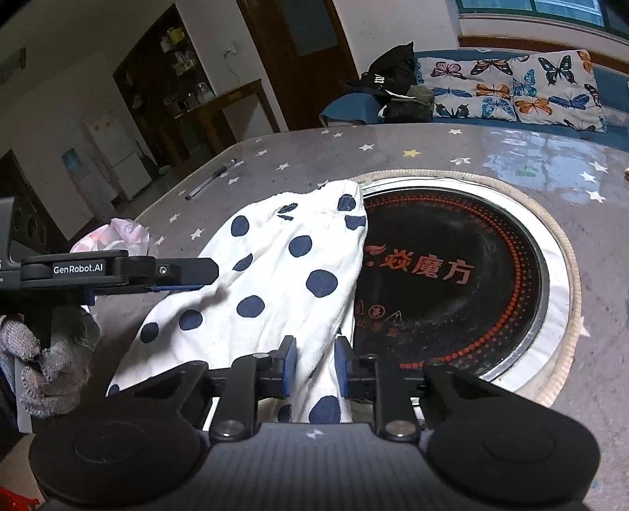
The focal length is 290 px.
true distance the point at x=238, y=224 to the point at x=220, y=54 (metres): 3.025
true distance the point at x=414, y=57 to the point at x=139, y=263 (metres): 1.965
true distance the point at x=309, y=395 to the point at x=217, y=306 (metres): 0.084
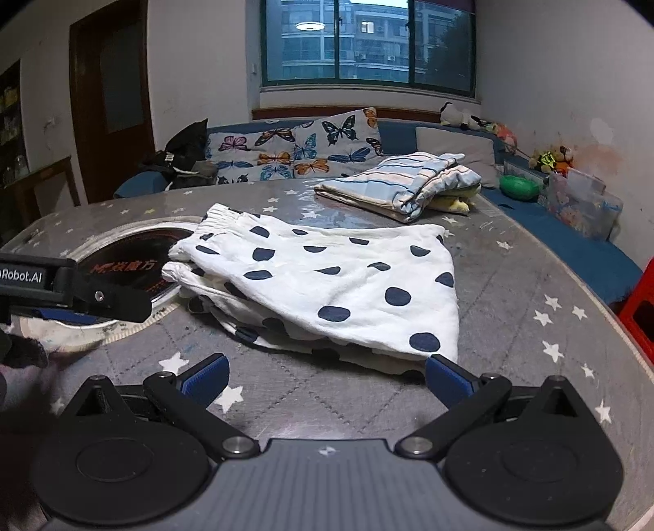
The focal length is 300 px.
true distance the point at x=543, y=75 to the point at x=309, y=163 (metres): 1.871
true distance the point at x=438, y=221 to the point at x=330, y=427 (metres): 0.354
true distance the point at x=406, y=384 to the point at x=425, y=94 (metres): 2.879
